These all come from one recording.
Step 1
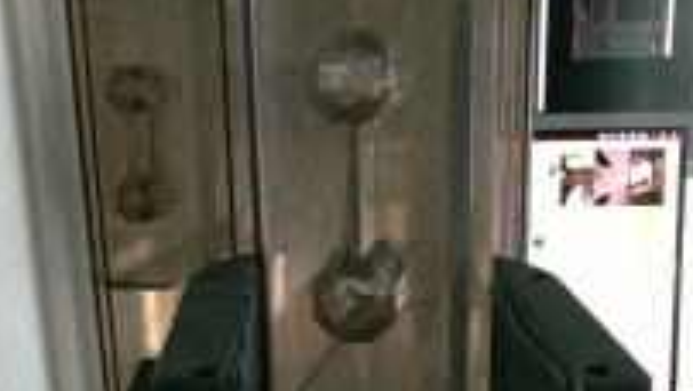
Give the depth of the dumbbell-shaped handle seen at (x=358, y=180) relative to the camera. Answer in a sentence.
It's 8.8cm away.

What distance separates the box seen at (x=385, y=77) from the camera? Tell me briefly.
Roughly 8.7cm from the viewpoint.

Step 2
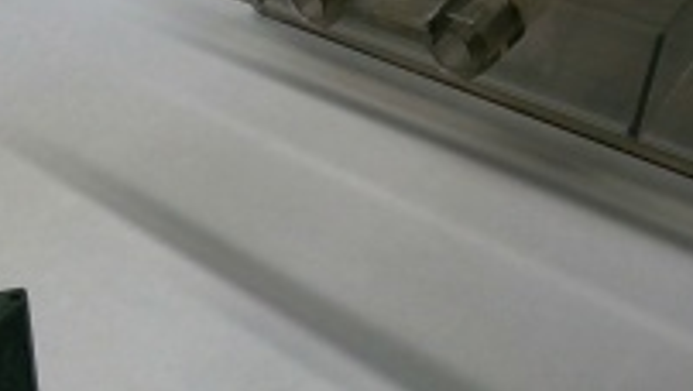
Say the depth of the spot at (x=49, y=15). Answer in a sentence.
It's about 27.5cm away.

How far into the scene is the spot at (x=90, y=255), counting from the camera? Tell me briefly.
19.0cm or so.

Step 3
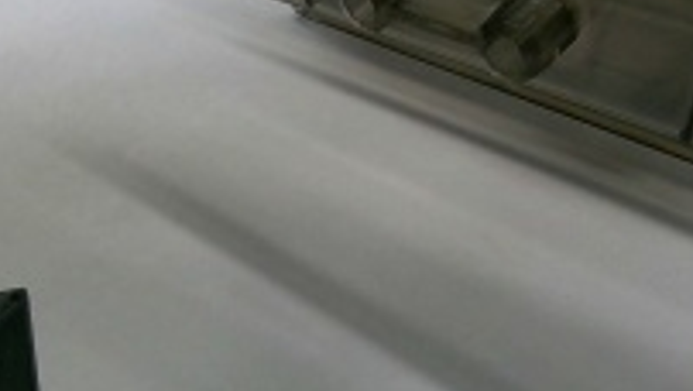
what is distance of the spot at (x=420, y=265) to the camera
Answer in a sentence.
I'd estimate 18.3cm.

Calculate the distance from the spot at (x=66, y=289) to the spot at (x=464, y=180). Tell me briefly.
roughly 10.9cm

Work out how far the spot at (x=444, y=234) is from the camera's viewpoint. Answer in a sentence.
It's about 19.0cm away.

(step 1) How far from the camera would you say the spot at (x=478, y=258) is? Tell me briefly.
Roughly 8.9cm.

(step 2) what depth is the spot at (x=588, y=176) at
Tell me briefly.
Estimated at 19.9cm.

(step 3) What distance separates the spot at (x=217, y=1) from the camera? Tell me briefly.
Looks like 28.0cm.

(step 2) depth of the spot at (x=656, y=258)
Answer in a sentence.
That's 17.9cm.

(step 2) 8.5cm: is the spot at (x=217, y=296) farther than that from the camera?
yes

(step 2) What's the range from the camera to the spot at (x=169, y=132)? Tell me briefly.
Approximately 22.3cm.

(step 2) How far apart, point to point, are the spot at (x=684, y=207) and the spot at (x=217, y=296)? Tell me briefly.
11.7cm

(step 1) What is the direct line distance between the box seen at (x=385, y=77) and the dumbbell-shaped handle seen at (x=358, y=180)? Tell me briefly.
Estimated: 1.2cm.

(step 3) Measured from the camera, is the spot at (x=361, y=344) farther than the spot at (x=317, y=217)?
no

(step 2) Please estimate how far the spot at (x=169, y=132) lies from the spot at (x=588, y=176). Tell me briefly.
Around 11.9cm.

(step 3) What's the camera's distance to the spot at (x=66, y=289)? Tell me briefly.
Roughly 18.8cm.

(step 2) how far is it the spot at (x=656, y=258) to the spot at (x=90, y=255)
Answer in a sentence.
It's about 14.0cm.

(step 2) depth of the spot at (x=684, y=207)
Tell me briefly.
Approximately 19.0cm.

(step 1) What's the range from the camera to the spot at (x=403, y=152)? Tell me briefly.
Looks like 8.8cm.

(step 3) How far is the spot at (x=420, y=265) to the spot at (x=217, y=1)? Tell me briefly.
approx 14.6cm

